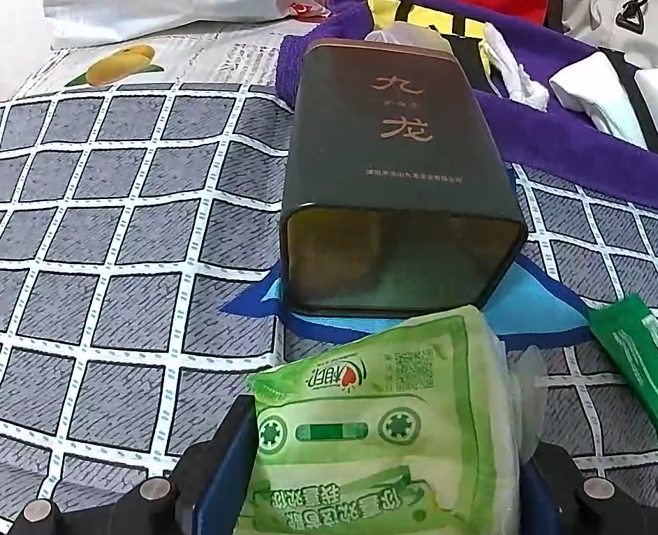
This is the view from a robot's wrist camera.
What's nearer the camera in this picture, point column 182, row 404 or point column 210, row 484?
point column 210, row 484

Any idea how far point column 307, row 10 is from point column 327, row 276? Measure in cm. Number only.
32.9

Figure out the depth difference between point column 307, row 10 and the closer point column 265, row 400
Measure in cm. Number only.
25.7

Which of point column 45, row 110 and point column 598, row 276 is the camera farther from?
point column 45, row 110

